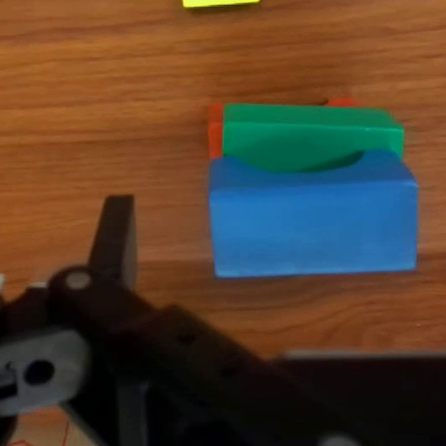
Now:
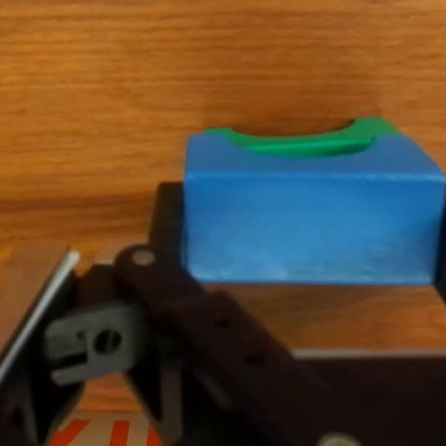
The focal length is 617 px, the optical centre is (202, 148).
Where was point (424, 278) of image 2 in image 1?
moved
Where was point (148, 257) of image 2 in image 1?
on the gripper
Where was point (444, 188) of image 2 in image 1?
moved
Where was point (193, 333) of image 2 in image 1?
on the gripper
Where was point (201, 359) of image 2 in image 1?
on the gripper
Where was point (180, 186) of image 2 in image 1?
on the gripper
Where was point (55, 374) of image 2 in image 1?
on the gripper
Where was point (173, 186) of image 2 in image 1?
on the gripper
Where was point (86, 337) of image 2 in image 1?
on the gripper
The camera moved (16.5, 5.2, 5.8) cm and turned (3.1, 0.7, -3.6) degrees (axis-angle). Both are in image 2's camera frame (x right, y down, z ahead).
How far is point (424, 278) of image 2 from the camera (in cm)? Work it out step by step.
Match in image 1: it moved, so can't triangulate
Depth ≈ 15.3 cm
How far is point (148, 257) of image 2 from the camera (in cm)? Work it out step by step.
Match in image 1: it moves with the camera, so can't triangulate
Depth ≈ 12.1 cm
